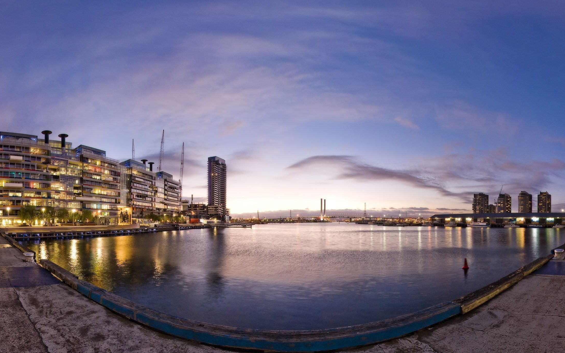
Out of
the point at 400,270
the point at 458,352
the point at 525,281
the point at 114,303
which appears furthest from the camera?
the point at 400,270

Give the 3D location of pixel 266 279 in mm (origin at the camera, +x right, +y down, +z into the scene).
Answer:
(-1529, 10244, 34259)

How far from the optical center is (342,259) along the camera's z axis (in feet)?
170

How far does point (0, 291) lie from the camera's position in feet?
46.3

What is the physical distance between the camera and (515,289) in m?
15.7

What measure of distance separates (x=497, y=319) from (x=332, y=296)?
15.9 metres

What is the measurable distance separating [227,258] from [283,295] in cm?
2937

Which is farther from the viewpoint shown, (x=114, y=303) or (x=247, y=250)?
(x=247, y=250)

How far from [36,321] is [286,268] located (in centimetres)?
3312

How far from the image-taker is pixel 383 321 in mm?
10490

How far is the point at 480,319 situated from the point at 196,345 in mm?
8958

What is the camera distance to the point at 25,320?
10826 mm

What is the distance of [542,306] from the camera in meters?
12.4

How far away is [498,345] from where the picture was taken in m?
8.81

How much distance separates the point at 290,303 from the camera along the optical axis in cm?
2420

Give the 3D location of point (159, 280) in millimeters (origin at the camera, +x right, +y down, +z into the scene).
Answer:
(-11861, 10134, 34034)

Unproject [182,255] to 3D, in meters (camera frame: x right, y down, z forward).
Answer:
(-17.36, 13.73, 60.73)

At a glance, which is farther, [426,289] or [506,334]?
[426,289]

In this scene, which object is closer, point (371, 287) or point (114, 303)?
point (114, 303)

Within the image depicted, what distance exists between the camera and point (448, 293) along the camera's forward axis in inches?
1068

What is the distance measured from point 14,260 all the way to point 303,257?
3822cm

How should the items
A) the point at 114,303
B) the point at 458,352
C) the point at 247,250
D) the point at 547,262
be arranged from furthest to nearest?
the point at 247,250, the point at 547,262, the point at 114,303, the point at 458,352

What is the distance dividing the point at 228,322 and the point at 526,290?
1512cm
